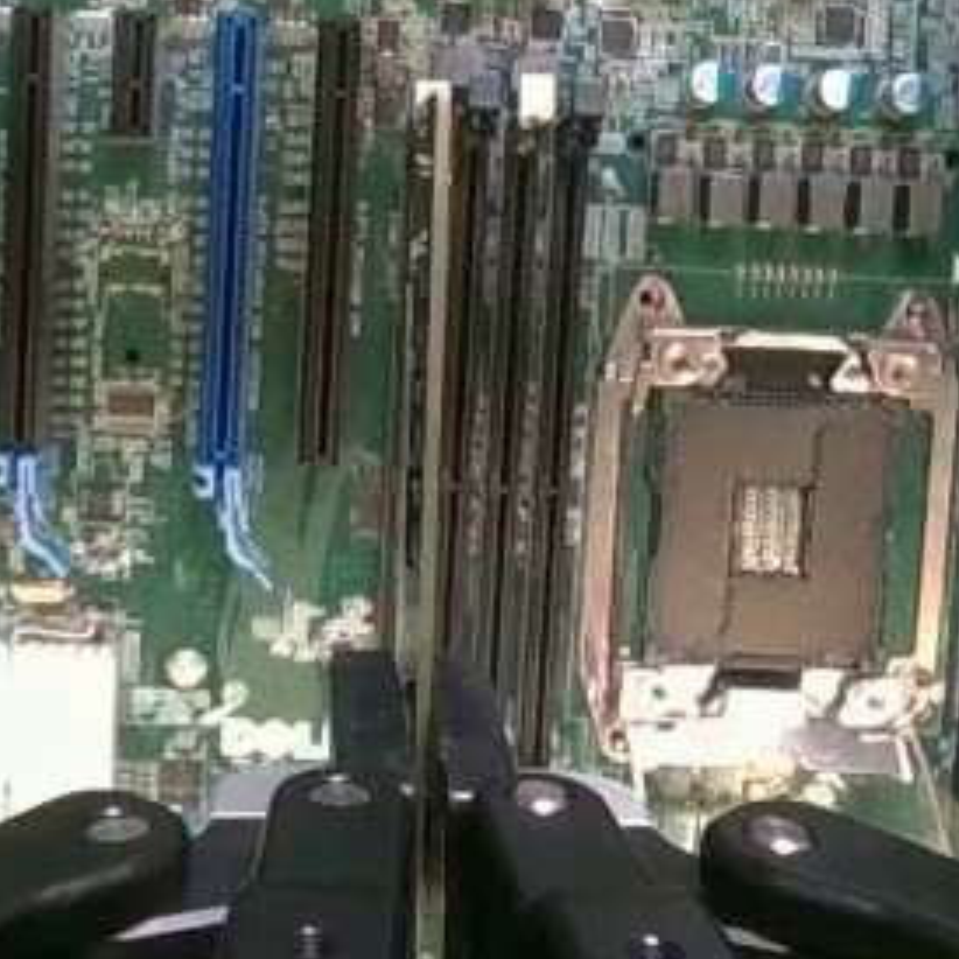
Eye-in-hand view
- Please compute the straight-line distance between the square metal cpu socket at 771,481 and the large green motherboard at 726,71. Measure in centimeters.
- 8.5 centimeters
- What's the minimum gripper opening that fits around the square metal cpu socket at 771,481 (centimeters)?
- 4.8 centimeters
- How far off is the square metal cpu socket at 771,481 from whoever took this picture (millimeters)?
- 286 millimeters
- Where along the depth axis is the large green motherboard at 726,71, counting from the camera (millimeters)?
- 275 millimeters
